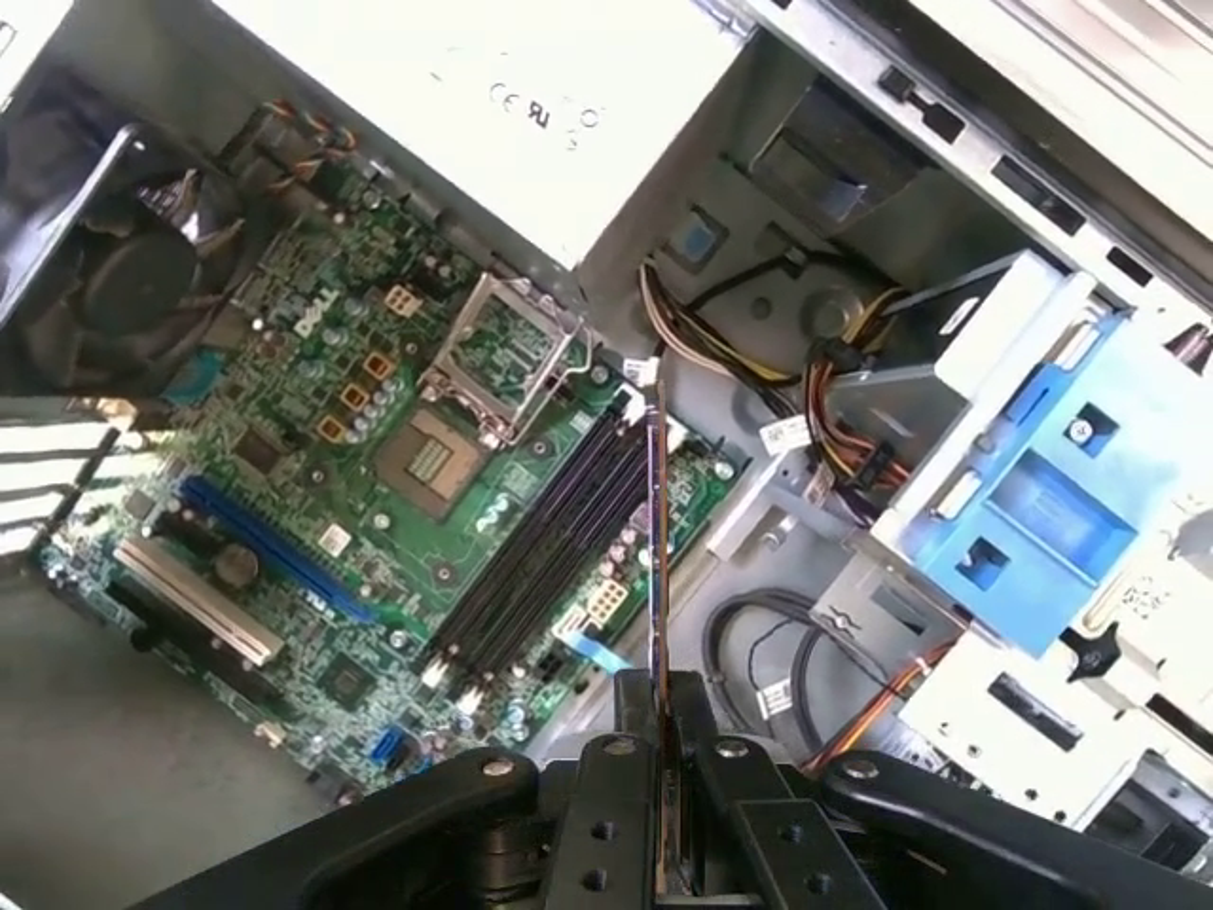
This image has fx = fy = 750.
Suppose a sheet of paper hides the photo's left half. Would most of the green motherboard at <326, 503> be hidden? yes
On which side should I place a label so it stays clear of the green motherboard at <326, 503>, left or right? right
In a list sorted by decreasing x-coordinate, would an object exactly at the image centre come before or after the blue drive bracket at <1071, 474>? after
